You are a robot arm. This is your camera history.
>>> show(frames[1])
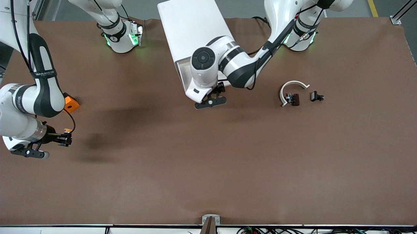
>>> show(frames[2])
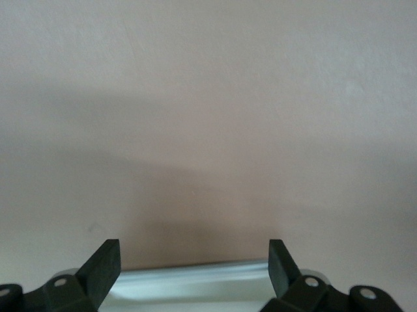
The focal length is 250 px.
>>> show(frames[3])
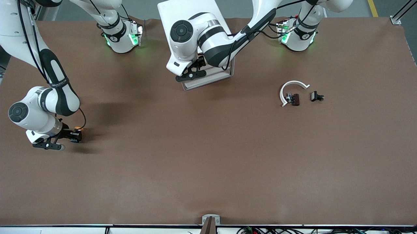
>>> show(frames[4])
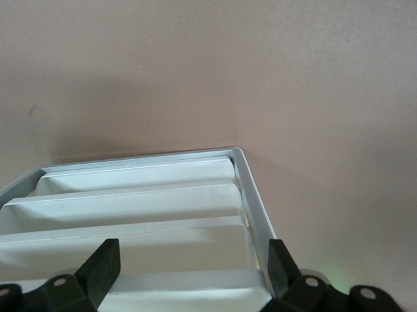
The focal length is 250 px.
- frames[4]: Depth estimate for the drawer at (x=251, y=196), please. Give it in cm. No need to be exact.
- About 22 cm.
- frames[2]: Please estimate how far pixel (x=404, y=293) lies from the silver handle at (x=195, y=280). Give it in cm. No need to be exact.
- About 31 cm apart.
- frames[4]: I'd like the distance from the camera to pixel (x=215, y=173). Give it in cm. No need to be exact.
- It's 33 cm away.
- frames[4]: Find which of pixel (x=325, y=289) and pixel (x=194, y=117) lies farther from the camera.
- Pixel (x=194, y=117) is the farther one.
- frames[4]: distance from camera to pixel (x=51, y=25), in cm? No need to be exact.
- Close to 29 cm.
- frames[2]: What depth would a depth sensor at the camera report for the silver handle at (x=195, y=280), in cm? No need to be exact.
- Roughly 35 cm.
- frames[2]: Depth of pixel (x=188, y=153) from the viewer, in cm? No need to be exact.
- About 32 cm.
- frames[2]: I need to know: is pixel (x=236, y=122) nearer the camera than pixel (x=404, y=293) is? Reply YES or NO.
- YES
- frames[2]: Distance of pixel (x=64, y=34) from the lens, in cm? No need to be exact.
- The depth is 29 cm.
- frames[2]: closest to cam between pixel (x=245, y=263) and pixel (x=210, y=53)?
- Pixel (x=210, y=53), it seems.
